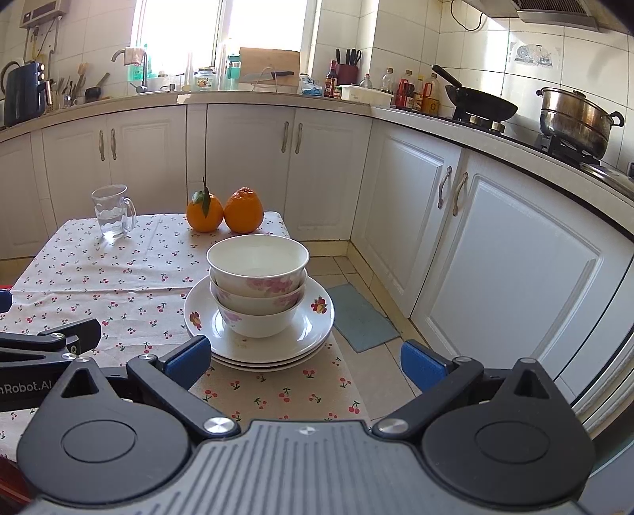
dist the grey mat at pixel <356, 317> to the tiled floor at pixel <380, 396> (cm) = 40
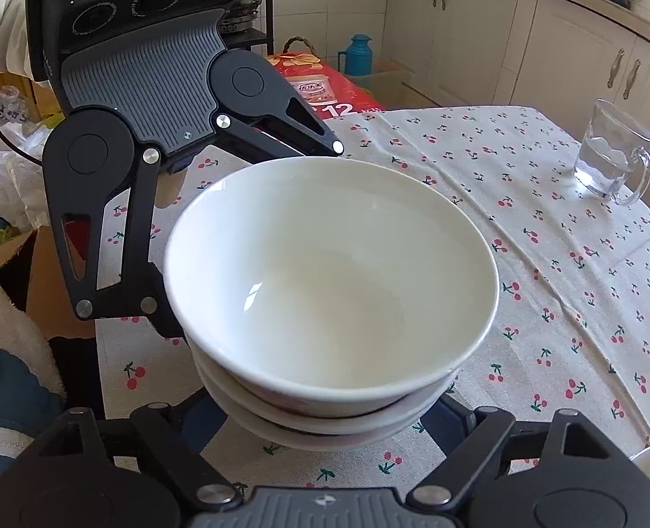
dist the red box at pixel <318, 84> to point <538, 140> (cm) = 32
